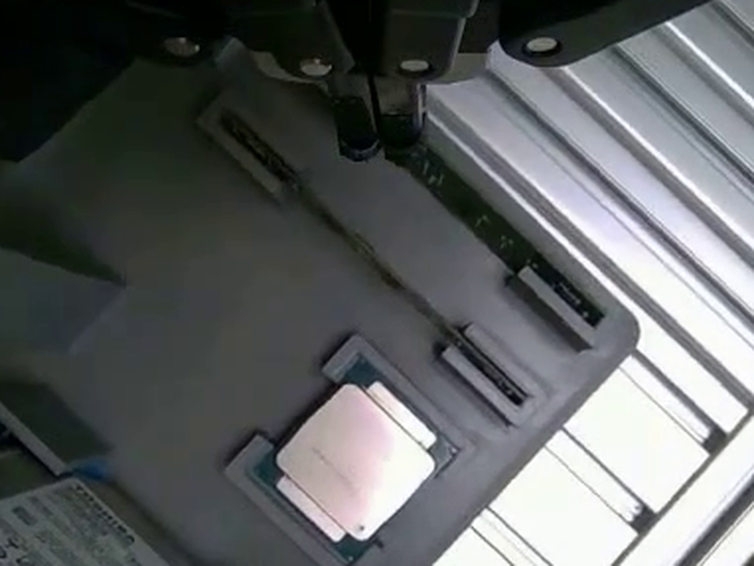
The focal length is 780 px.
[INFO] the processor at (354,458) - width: 4.4 centimetres
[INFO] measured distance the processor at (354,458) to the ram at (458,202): 9.3 centimetres
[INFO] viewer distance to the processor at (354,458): 25.5 centimetres
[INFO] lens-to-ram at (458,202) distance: 26.3 centimetres
